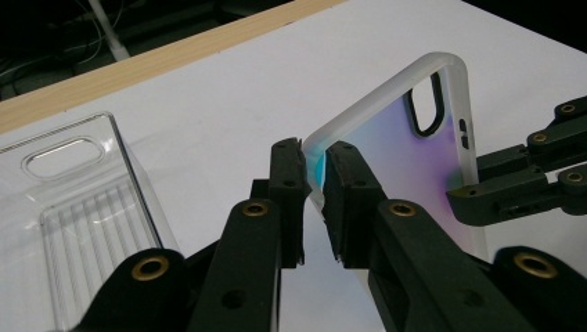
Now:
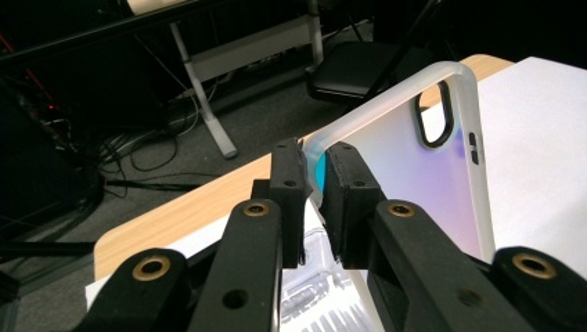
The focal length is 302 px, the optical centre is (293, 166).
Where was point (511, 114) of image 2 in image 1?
[375, 30]
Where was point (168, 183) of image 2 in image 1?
hidden
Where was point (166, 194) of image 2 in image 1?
hidden
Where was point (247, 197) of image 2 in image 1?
[83, 103]
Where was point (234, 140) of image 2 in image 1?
hidden
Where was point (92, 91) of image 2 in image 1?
out of view
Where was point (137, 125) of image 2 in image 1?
[19, 47]
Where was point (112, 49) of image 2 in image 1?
out of view
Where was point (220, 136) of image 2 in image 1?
hidden
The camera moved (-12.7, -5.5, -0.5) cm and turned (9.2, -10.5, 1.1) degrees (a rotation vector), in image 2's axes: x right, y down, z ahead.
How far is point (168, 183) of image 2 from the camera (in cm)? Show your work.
Match in image 1: hidden, so can't triangulate
Depth by eye ≈ 141.5 cm
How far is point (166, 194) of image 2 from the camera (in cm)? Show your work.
Match in image 1: hidden, so can't triangulate
Depth by eye ≈ 137.5 cm
